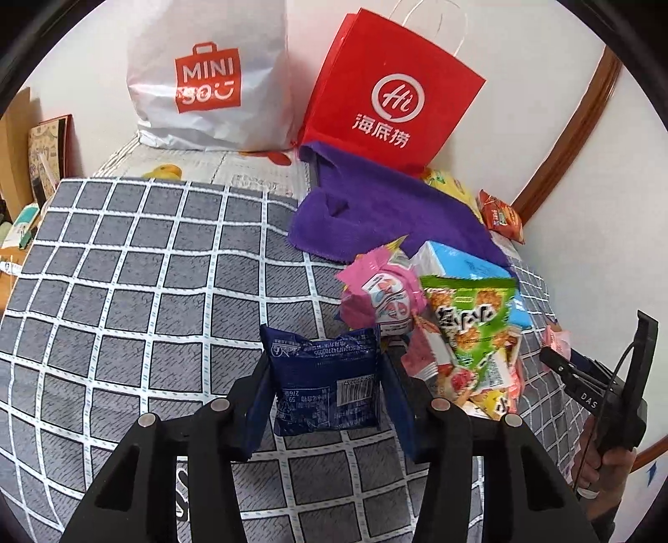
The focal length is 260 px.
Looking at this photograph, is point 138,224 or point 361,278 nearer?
point 361,278

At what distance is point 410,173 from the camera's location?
41.1 centimetres

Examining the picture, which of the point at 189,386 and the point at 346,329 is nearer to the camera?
the point at 189,386

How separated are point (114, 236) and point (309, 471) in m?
0.243

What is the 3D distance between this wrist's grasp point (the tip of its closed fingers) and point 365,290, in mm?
45

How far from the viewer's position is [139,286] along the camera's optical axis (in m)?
0.157

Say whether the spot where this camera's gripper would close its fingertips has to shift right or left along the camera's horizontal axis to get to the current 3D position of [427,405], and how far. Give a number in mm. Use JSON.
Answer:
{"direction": "right", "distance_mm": 32}

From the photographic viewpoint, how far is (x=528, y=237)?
2.061ft

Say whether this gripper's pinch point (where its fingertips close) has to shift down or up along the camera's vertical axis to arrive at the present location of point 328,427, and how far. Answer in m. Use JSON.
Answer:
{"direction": "down", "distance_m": 0.028}

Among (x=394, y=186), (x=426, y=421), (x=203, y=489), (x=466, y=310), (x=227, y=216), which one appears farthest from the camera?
(x=394, y=186)

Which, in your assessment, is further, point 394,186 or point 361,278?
point 394,186

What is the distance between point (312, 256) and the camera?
0.243m

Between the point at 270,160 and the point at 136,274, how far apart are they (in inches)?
10.13

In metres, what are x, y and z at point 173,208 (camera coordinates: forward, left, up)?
(0.204, 0.150, 0.078)

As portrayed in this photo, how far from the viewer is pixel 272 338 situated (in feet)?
0.338

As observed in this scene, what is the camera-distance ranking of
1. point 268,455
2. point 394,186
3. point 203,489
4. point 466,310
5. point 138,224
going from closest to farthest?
point 203,489, point 268,455, point 466,310, point 138,224, point 394,186

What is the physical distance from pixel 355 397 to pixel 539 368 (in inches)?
14.68

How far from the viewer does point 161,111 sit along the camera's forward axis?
226 millimetres

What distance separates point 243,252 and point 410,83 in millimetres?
346

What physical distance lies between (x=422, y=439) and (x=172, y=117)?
0.405 meters

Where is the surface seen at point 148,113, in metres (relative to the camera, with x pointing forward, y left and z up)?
(0.222, 0.249, 0.243)

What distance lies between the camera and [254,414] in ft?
0.240

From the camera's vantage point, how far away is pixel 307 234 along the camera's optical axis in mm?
234

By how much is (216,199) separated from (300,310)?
0.472 feet

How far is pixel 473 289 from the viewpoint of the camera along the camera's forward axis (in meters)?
0.149

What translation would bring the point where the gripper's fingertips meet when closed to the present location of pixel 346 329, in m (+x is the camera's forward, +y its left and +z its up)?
(0.077, -0.014, 0.003)

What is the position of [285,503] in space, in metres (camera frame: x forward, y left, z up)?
(0.112, 0.026, -0.127)
